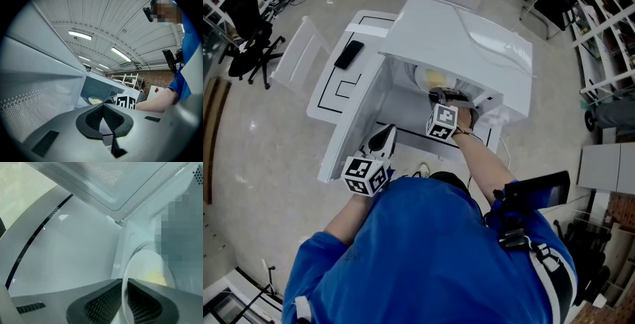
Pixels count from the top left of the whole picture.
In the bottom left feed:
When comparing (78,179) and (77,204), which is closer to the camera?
(78,179)

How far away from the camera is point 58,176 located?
6.76 inches

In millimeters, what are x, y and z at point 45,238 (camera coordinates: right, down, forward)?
(-95, -6, 143)

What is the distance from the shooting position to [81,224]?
0.18 meters

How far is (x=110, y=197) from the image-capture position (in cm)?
17.4

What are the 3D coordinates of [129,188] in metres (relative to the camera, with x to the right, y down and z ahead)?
(0.048, -0.105, 0.143)

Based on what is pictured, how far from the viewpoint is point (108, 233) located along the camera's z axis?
20.1 centimetres

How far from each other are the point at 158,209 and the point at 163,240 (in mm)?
109

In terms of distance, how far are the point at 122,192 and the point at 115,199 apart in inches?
0.87

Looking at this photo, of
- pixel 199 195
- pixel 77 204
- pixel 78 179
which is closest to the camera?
pixel 199 195

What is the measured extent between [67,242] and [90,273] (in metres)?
0.07

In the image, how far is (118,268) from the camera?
14.0 cm

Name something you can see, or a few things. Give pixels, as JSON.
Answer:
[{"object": "white plate", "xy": [141, 263]}]

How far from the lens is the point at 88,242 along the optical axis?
17.4 centimetres

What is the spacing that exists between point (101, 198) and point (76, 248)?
118 millimetres

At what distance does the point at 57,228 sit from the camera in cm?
15.8

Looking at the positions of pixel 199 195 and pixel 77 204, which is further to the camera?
pixel 77 204

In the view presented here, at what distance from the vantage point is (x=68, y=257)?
0.15m
